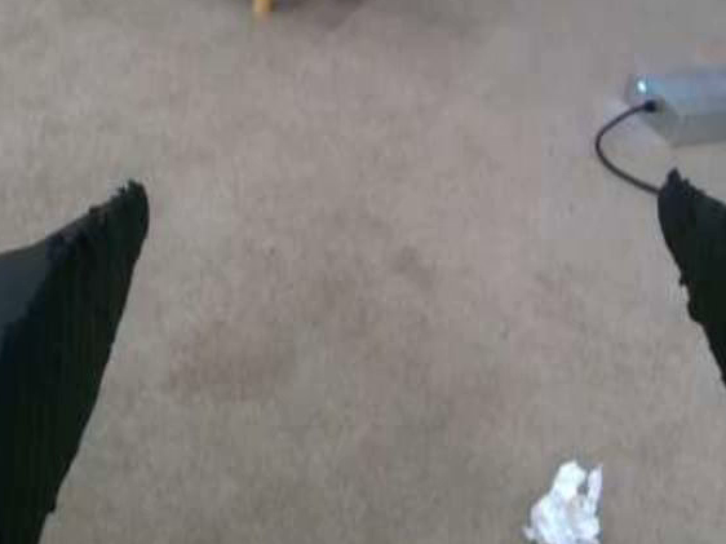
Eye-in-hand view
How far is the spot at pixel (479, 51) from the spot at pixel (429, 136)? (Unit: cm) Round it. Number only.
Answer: 31
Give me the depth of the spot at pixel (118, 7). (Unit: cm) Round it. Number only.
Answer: 113
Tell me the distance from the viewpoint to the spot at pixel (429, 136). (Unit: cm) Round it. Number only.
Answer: 97
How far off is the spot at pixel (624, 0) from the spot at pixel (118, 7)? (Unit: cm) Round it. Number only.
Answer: 118
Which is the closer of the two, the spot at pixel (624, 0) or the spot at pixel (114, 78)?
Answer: spot at pixel (114, 78)
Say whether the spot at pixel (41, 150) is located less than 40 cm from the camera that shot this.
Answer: No.
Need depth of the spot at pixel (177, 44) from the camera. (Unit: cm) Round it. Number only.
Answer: 107
